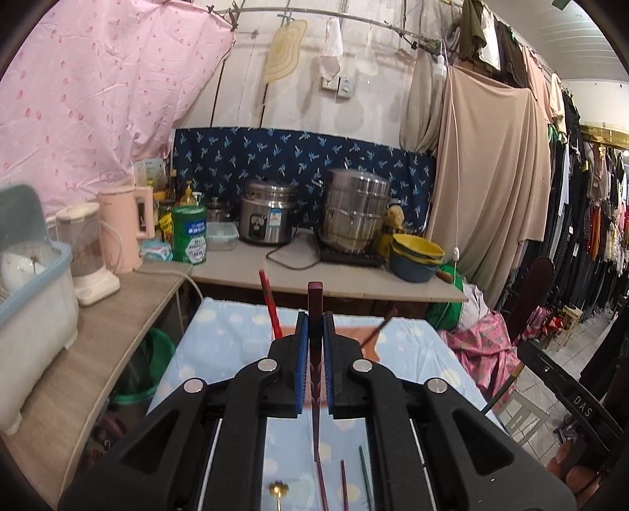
Identify whichever of the steel steamer pot and the dark red chopstick lies farther from the camera.
[a] the steel steamer pot
[b] the dark red chopstick
[a]

Not the length, the width: how wide is the rice cooker?
[a] 95.3 centimeters
[b] 45.2 centimeters
[c] 21.5 centimeters
[d] 200.7 centimeters
[c]

The steel steamer pot less wide than 40 centimeters?
[a] No
[b] Yes
[b]

